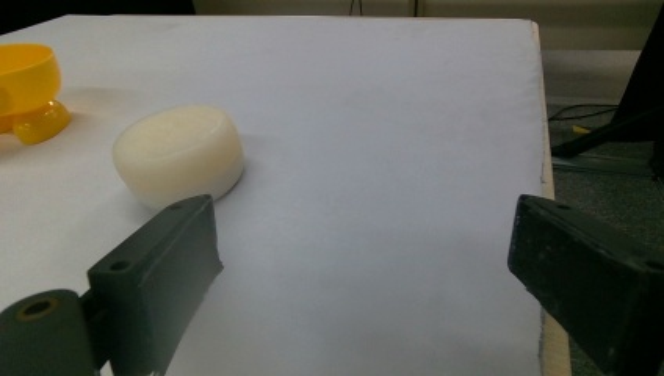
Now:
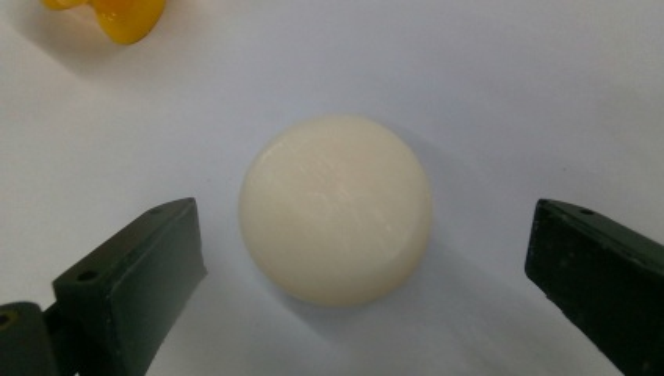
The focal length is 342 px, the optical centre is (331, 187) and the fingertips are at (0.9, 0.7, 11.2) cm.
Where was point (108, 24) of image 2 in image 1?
[22, 132]
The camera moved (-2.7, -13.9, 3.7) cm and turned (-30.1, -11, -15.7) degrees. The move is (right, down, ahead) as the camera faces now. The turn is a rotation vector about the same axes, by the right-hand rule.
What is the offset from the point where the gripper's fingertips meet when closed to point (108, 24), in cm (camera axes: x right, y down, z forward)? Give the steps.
Same point in image 1: (22, 132)
Lens distortion: small
Without the rotation = (22, 132) rotated by (30.1, 11, 15.7) degrees = (105, -159)
Shift in y = -159 - 24 = -183 px
Pixels from centre = -159 - 187 = -346 px
Depth = (focal length * move down - pixels from centre * move ahead) / shift = (342 * (-13.9) - (-346) * 3.7) / (-183) = (-4753.8 - (-1280.2)) / (-183) = -3473.6 / (-183) = 19.0 cm
Right of the camera ≈ -12.5 cm
Down from the camera ≈ -9.2 cm
From the fingertips = (right, down, depth) - fingertips = (-12.5, -9.2, 19.0) - (0.9, 0.7, 11.2) = (-13.4, -9.9, 7.8) cm
Between the fingers? no
